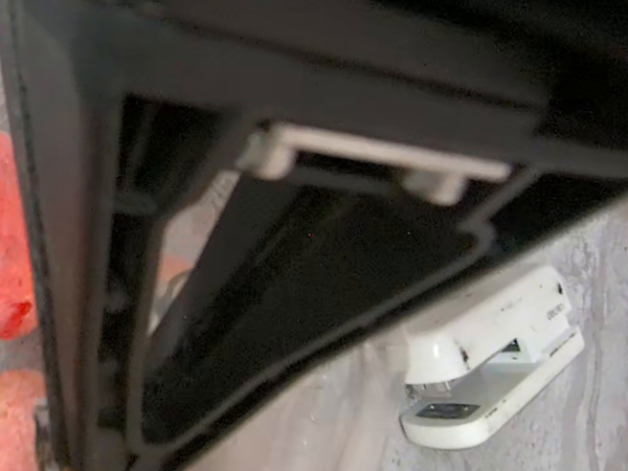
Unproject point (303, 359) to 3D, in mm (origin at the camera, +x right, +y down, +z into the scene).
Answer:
(-2, 15, 95)

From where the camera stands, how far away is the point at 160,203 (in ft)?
0.196

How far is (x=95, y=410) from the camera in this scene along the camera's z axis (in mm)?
83

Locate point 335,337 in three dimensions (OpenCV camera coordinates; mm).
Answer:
(2, 12, 90)

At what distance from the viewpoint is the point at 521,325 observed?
313 mm

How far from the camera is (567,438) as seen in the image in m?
0.390

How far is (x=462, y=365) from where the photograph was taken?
27.6 cm

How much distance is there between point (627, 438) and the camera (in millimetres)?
437

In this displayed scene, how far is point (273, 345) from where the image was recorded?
0.302 feet

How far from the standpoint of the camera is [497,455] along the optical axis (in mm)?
342

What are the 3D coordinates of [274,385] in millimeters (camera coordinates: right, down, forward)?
(-6, 19, 96)

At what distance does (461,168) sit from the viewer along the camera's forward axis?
6.9 centimetres
